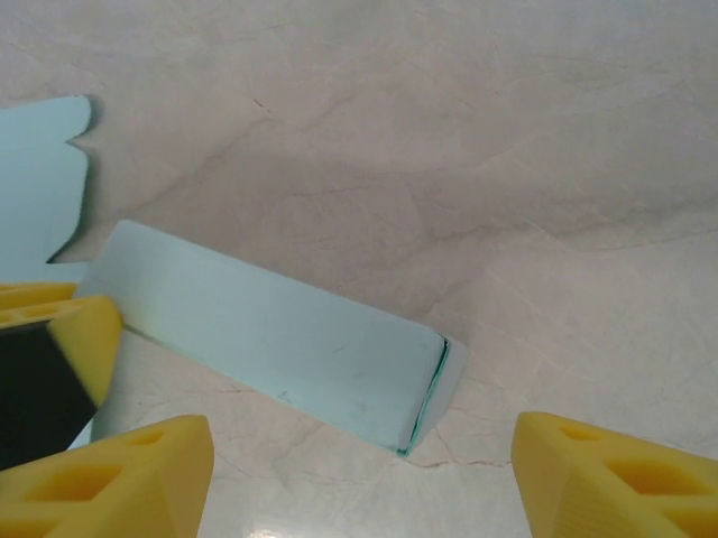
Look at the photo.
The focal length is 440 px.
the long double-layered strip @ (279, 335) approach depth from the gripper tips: 64 millimetres
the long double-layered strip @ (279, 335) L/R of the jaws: left
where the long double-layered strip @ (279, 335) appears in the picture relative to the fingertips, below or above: above
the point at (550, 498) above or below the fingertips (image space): below
